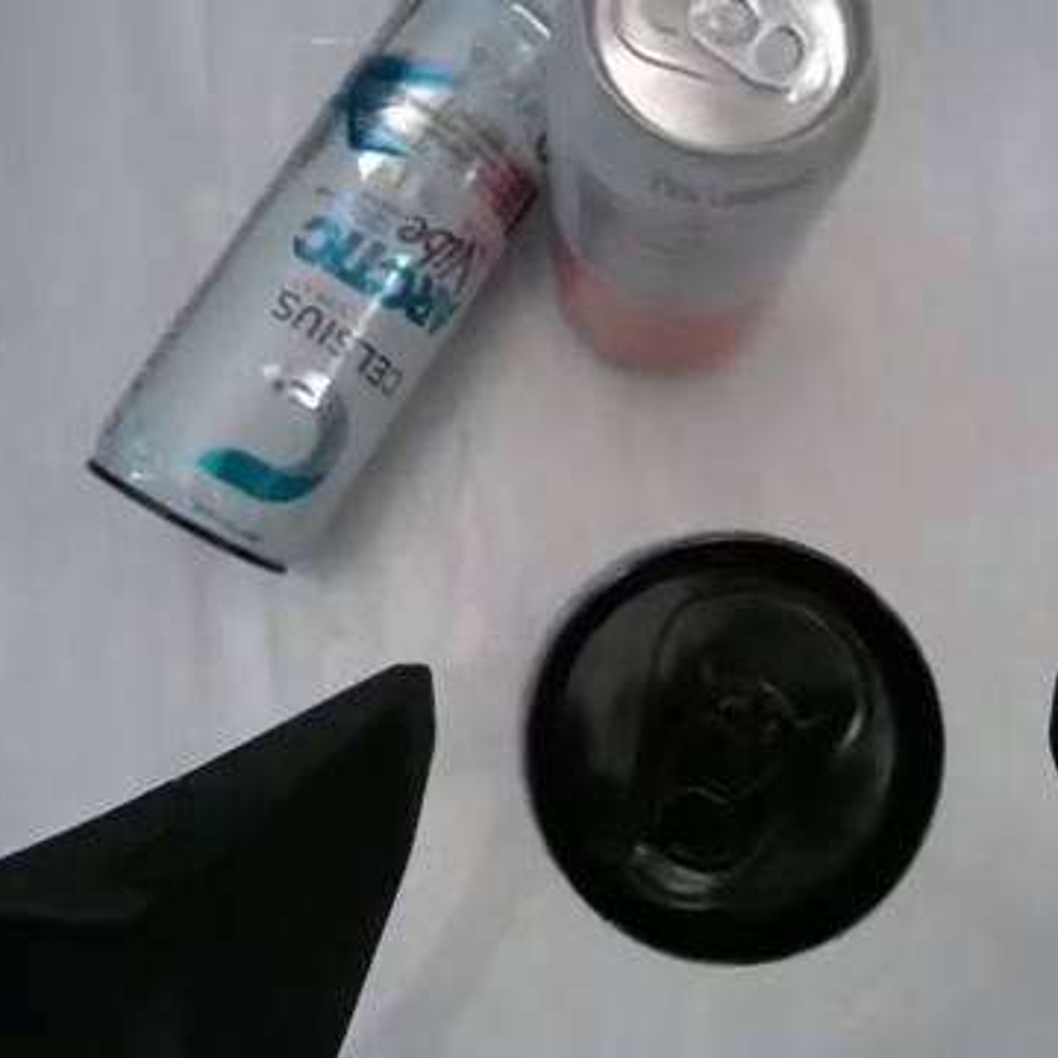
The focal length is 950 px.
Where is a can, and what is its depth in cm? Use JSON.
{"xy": [324, 310], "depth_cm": 22.2}
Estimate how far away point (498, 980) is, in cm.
26.8
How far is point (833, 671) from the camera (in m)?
0.126
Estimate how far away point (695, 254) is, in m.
0.196
